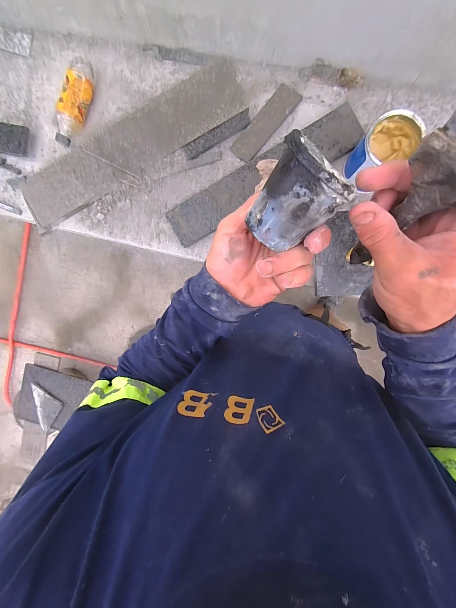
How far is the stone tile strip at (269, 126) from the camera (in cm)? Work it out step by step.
Edge pixels: (293, 89), (238, 158)
Actual size ~ 20.4 cm
Size in pixels = sqrt((293 - 238)**2 + (158 - 89)**2) = 88 px
Focal length ~ 250 px
Distance from the camera = focal length * actual size / size in pixels = 250 * 20.4 / 88 = 58.0 cm
